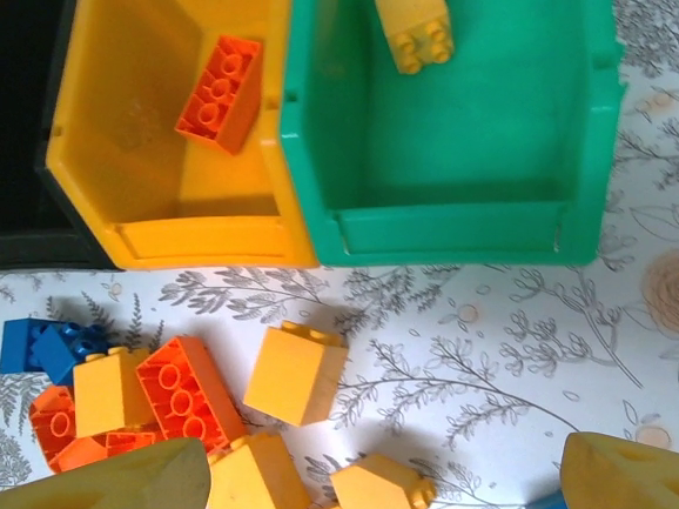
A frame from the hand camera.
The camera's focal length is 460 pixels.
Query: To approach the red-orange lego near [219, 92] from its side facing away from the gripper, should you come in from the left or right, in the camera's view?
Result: left
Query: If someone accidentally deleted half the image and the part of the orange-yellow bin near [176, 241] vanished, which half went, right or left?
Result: left
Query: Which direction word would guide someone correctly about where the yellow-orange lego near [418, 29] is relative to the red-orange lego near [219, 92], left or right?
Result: right
